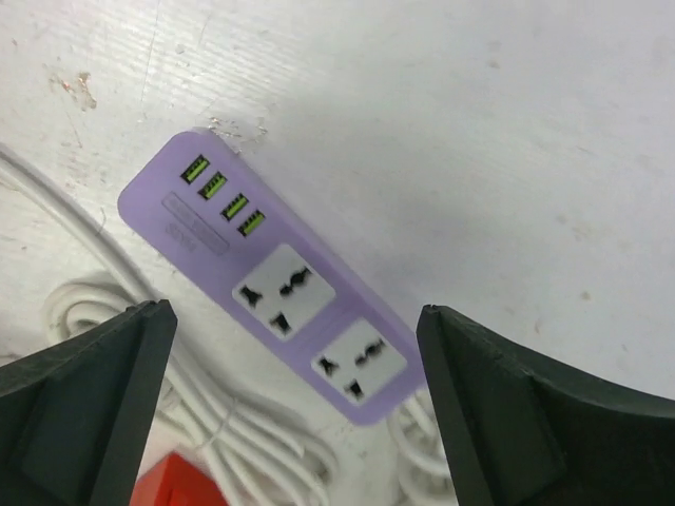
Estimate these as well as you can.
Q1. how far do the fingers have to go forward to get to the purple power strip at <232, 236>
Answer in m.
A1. 0.047 m

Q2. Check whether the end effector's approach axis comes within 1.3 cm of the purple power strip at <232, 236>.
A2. no

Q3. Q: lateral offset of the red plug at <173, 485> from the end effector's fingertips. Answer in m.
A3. left by 0.064 m

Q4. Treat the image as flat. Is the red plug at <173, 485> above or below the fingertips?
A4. below

